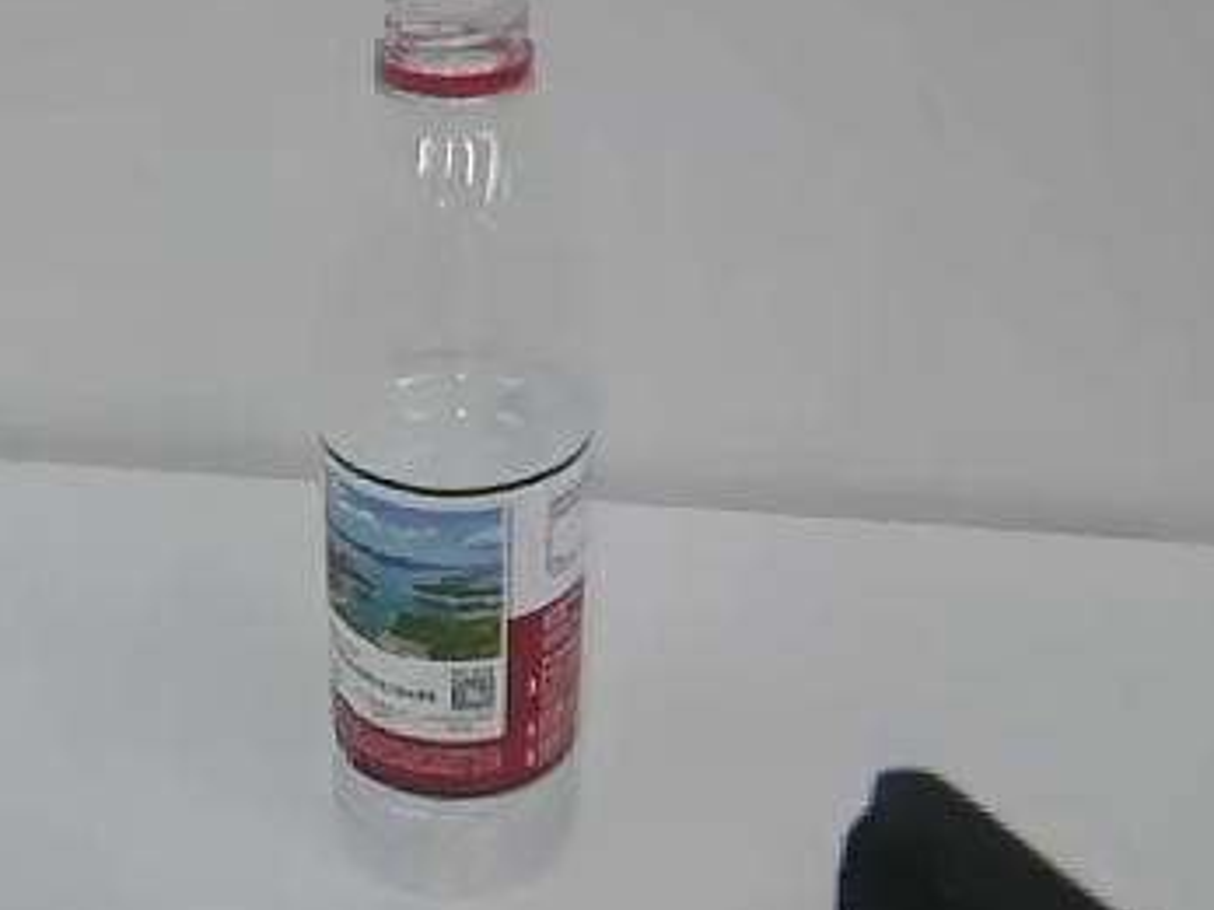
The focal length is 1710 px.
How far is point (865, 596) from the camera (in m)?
0.540
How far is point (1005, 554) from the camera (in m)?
0.558
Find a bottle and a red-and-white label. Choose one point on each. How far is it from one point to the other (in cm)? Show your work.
Bottle: at (460, 400), depth ≈ 36.0 cm
Red-and-white label: at (460, 593), depth ≈ 37.9 cm
Offset across the image ≈ 4.2 cm
Depth offset = 37.9 - 36.0 = 1.9 cm
Distance = √(offset across the image² + depth offset²) = √(4.2² + 1.9²) = 4.6 cm
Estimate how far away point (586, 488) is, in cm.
38.3
